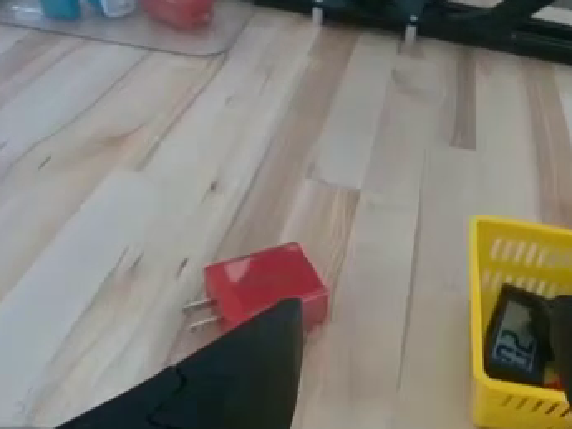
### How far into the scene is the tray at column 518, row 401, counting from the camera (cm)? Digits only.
22.4

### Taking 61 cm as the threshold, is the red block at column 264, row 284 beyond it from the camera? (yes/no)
No.

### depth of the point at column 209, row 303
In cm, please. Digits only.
32.4

